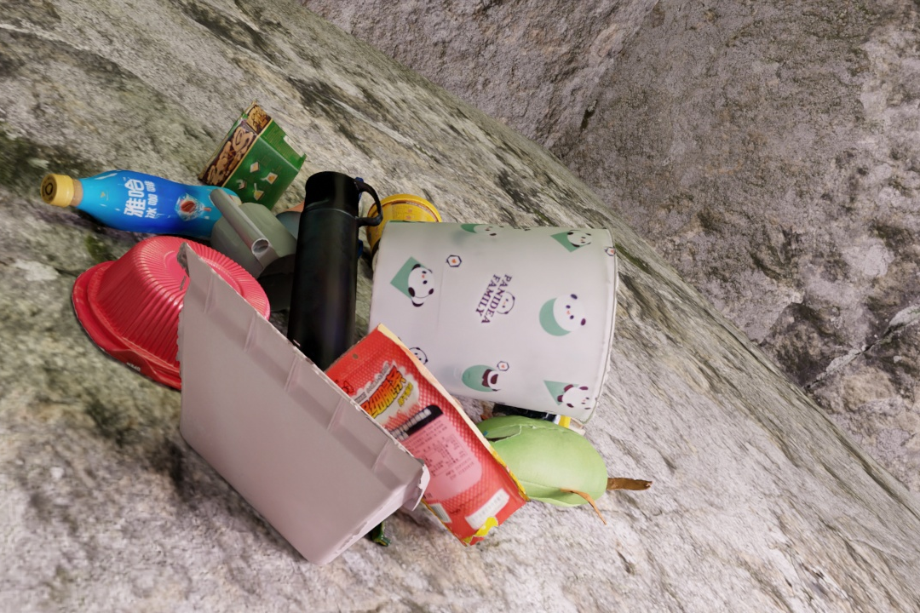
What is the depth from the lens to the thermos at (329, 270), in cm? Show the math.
Edge pixels: (353, 177), (320, 369)
True span across the view ≈ 20.3 cm
Span in the image = √((353 - 320)² + (369 - 177)²) = 195 px
Focal length ≈ 780 px
Depth = focal length · true span / span in the image = 780 · 20.3 / 195 = 81.2 cm
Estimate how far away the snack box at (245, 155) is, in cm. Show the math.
Edge pixels: (259, 105), (206, 184)
True span across the view ≈ 13.2 cm
Span in the image = √((259 - 206)² + (184 - 105)²) = 95 px
Depth = focal length · true span / span in the image = 780 · 13.2 / 95 = 108.4 cm
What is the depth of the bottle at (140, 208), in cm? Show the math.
Edge pixels: (41, 183), (221, 216)
True span across the view ≈ 19.8 cm
Span in the image = √((221 - 41)² + (216 - 183)²) = 183 px
Depth = focal length · true span / span in the image = 780 · 19.8 / 183 = 84.4 cm
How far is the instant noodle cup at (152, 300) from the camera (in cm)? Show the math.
Edge pixels: (107, 353), (226, 256)
True span across the view ≈ 14.6 cm
Span in the image = √((226 - 107)² + (353 - 256)²) = 154 px
Depth = focal length · true span / span in the image = 780 · 14.6 / 154 = 73.9 cm
